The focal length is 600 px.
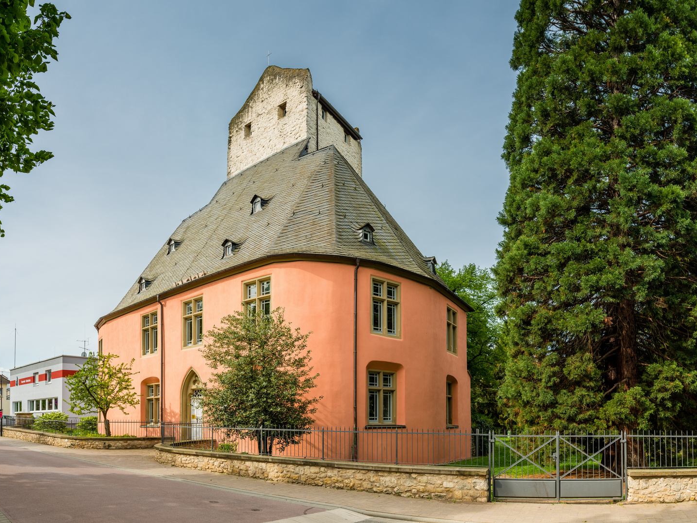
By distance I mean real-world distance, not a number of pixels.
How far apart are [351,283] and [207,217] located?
42.4 feet

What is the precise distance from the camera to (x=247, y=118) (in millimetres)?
32772

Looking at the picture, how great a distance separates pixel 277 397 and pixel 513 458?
666 centimetres

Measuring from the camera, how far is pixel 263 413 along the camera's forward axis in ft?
52.2

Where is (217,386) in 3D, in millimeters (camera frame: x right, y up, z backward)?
(-4253, -4047, -19635)

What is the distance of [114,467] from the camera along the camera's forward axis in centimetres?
1731

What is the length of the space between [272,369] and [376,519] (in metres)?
6.32

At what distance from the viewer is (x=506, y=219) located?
18.3 m

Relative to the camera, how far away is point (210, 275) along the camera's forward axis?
22096mm

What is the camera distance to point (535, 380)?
1600 centimetres

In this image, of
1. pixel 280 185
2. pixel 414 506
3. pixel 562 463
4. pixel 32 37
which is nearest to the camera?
pixel 32 37

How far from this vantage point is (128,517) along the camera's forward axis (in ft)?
32.7

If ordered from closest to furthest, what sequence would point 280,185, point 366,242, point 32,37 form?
1. point 32,37
2. point 366,242
3. point 280,185

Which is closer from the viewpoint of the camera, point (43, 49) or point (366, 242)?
point (43, 49)

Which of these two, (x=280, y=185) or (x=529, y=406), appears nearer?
(x=529, y=406)

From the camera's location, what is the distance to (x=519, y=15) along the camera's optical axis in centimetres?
1987

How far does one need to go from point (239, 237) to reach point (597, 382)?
1420cm

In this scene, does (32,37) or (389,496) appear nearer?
(32,37)

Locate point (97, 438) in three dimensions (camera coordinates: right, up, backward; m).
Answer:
(-9.90, -6.96, -23.89)

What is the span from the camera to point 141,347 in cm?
2723

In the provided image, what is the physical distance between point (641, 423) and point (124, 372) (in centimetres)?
2166

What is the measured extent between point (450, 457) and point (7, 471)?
14.6m

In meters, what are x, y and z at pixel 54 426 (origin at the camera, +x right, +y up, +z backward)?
(-13.78, -7.74, -28.40)
